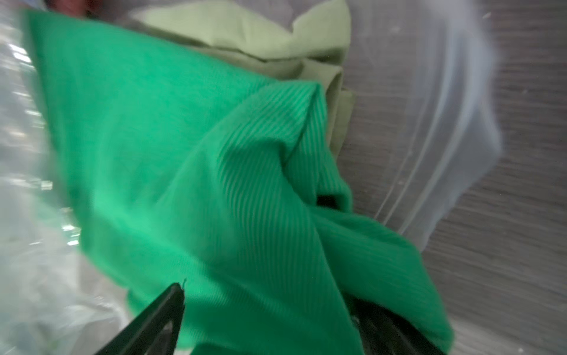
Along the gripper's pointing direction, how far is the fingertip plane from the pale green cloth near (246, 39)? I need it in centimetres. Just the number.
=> 5
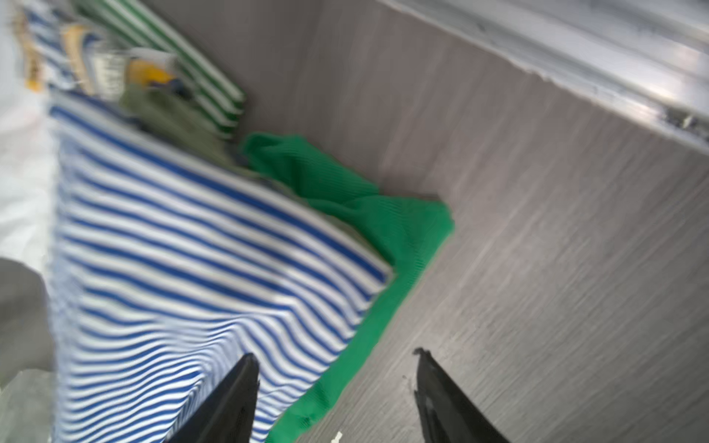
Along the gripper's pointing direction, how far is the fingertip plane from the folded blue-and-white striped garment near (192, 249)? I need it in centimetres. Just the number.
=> 4
